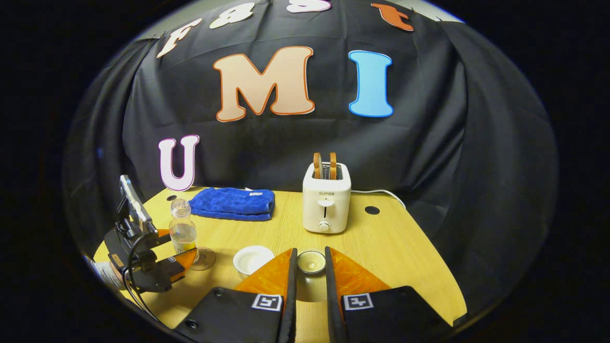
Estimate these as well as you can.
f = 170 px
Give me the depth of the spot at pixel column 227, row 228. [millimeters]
465
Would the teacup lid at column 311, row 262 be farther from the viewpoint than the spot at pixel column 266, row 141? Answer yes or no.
no
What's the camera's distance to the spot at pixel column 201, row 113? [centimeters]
63.1
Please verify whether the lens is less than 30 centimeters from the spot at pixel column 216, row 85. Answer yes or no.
no
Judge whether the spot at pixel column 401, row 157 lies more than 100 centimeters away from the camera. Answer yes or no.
no
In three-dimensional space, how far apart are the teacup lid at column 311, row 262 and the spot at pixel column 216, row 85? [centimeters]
78.7
